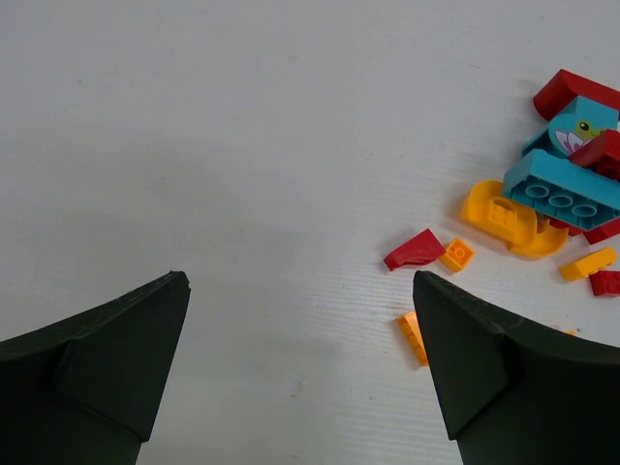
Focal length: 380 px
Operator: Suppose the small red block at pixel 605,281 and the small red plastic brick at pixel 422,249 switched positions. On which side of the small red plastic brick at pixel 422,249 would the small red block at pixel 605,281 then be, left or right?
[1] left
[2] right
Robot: [1] left
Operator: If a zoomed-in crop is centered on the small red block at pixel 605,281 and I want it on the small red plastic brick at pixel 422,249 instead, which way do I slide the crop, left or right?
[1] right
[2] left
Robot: [2] left
